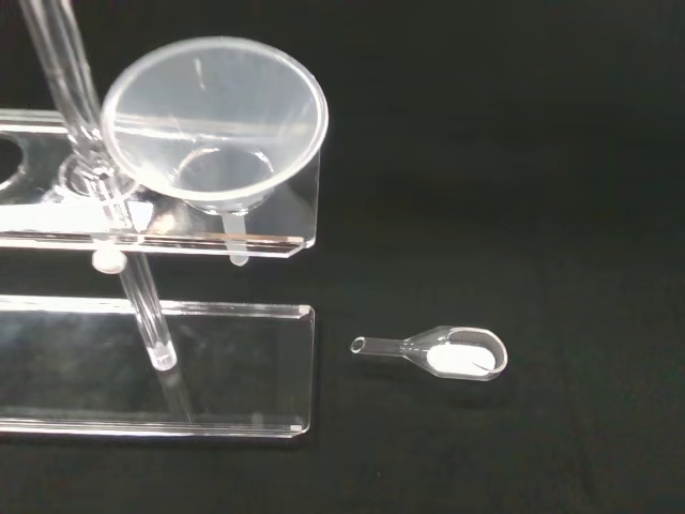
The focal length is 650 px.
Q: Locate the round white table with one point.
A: round white table not found
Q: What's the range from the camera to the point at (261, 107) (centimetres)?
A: ~30 centimeters
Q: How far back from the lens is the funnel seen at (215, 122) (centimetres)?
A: ~31 centimeters
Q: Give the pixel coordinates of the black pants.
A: not visible
